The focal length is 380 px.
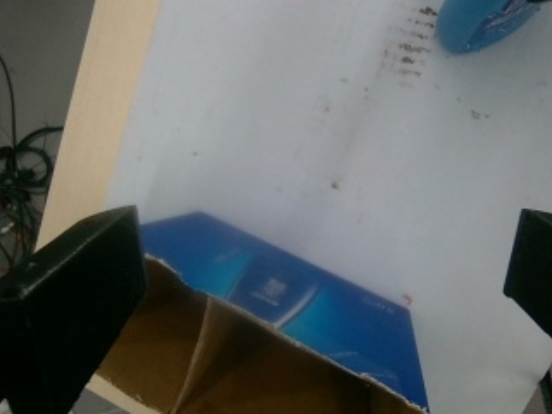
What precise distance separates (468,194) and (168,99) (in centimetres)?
32.1

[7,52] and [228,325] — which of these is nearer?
[228,325]

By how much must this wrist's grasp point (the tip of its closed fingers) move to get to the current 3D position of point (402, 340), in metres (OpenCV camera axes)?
(0.089, 0.100, 0.183)

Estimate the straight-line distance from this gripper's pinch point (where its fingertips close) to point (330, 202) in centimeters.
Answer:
26.9

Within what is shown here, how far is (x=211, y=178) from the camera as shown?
0.407 meters

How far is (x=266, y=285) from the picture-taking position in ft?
0.962

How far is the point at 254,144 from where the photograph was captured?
0.390 metres

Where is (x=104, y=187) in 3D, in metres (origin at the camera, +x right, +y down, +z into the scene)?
(-0.207, -0.024, 0.458)

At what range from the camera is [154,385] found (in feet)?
0.921

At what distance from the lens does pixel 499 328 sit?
35.3 cm

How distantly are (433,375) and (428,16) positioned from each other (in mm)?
348

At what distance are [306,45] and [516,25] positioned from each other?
181 millimetres

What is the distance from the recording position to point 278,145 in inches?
15.13

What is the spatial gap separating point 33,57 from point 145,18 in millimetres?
1029

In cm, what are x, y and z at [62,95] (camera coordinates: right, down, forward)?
(-66.9, -35.0, 119.1)

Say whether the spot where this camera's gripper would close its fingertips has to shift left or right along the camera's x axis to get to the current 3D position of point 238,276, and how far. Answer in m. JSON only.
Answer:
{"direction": "left", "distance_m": 0.041}

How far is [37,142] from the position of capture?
1.232 metres

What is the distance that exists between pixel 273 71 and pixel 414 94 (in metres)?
0.139

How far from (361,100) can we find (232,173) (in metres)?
0.151

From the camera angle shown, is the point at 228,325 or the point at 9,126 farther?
the point at 9,126

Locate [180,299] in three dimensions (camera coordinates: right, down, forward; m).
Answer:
(-0.103, 0.099, 0.406)

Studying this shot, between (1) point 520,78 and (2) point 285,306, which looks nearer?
(2) point 285,306

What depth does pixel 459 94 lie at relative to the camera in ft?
1.104

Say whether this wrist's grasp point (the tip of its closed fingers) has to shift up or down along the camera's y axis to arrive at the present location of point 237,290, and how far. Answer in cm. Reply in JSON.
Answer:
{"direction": "down", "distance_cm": 5.1}

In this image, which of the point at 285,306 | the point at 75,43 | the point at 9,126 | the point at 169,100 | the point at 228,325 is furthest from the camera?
the point at 9,126

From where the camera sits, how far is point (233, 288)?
0.265 meters

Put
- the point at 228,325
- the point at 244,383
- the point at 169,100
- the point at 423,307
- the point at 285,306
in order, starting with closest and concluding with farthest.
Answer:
1. the point at 285,306
2. the point at 244,383
3. the point at 228,325
4. the point at 423,307
5. the point at 169,100
